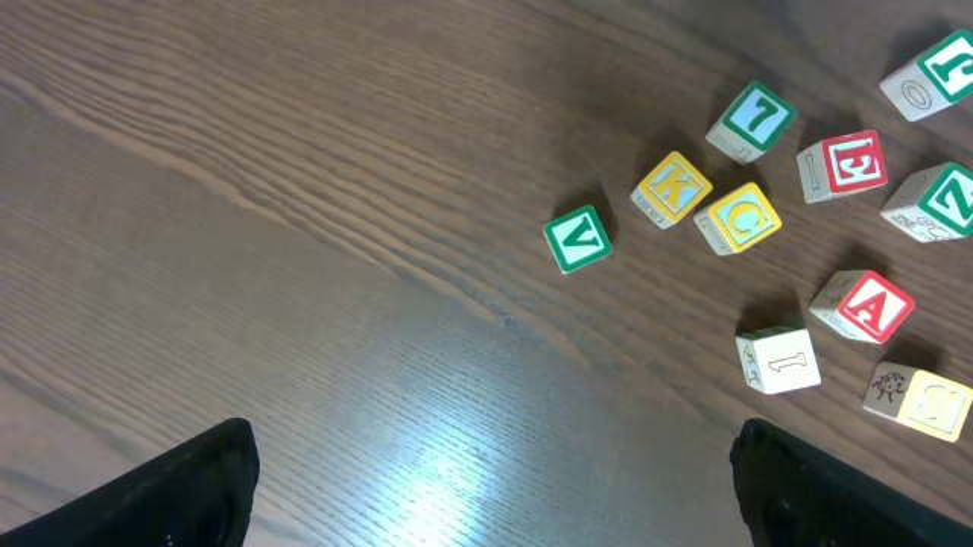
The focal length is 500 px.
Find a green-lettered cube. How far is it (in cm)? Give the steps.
Pixel: (575, 234)
Opposite edges: (551, 251), (603, 228)
Span in pixels = √((603 − 551)² + (251 − 228)²) = 57 px
True span ≈ 3.1 cm
Distance from the camera = focal length × true span / span in pixels = 500 × 3.1 / 57 = 27.2 cm
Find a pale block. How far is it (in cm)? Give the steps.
Pixel: (779, 359)
Opposite edges: (771, 329), (785, 391)
Span in pixels = √((785 − 771)² + (391 − 329)²) = 64 px
True span ≈ 3.4 cm
Distance from the camera = focal length × true span / span in pixels = 500 × 3.4 / 64 = 26.6 cm
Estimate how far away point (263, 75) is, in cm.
33.9
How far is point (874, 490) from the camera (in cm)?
6.7
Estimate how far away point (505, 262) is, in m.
0.315
